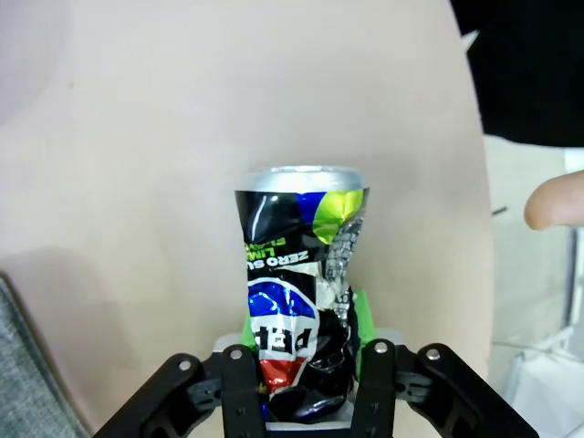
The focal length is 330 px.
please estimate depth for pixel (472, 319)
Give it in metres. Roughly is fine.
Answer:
roughly 0.17 m
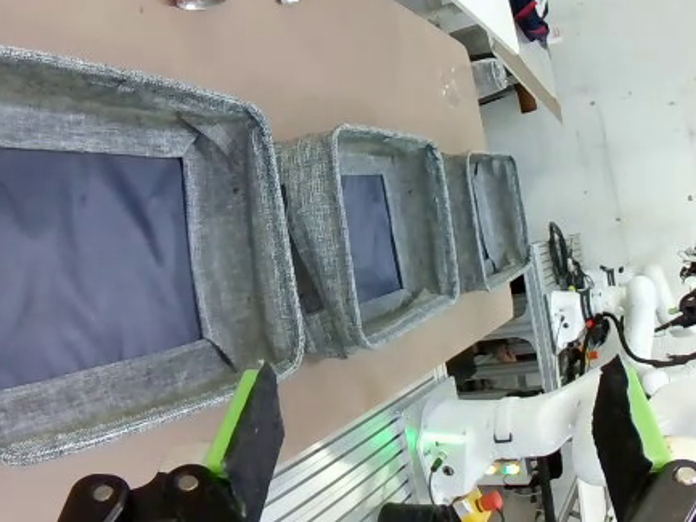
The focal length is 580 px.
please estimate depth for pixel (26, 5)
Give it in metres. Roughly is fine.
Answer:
roughly 0.36 m
